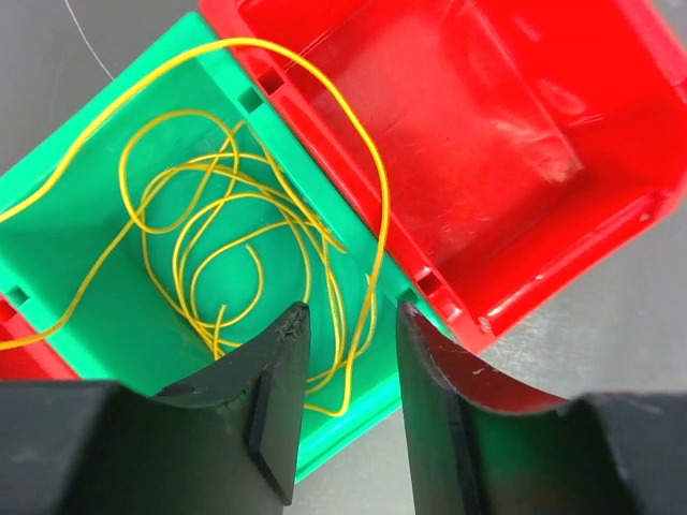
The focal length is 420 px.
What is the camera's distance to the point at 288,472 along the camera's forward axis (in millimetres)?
103

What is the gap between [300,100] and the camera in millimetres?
146

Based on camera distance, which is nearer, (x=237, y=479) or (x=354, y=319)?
(x=237, y=479)

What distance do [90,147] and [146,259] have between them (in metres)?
0.089

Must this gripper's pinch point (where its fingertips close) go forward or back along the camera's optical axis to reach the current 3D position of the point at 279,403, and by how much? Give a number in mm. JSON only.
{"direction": "back", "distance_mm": 59}

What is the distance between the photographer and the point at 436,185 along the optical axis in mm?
222

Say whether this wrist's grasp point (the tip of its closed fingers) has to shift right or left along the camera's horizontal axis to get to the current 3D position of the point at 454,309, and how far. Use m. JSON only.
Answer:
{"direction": "right", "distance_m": 0.039}

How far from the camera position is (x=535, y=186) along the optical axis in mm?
221

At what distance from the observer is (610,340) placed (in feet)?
0.775

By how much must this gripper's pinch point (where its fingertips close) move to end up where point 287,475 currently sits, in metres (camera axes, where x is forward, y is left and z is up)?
(-0.048, 0.016, -0.034)

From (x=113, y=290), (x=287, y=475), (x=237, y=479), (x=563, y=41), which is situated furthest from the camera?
(x=113, y=290)

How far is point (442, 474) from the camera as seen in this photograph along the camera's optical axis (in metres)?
0.070

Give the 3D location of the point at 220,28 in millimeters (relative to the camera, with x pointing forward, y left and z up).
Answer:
(139, 43, 77)

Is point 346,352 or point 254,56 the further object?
point 346,352

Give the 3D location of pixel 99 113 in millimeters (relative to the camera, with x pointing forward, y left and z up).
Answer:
(142, 85, 50)

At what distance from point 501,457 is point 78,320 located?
0.566 ft

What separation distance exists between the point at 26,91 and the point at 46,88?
11 mm

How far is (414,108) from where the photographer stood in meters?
0.217

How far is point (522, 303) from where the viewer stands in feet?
0.615

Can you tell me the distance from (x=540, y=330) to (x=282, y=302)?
146 mm

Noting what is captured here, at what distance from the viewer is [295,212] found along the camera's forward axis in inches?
8.61

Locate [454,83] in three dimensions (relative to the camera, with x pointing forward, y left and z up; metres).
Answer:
(0.214, -0.054, 0.090)

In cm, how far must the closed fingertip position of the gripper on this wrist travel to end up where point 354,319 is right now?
8.2

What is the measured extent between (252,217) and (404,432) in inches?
5.99

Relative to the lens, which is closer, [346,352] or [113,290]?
[113,290]

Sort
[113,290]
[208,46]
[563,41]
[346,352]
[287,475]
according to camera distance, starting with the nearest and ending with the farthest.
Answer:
[287,475] < [208,46] < [563,41] < [113,290] < [346,352]

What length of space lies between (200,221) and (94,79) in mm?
91
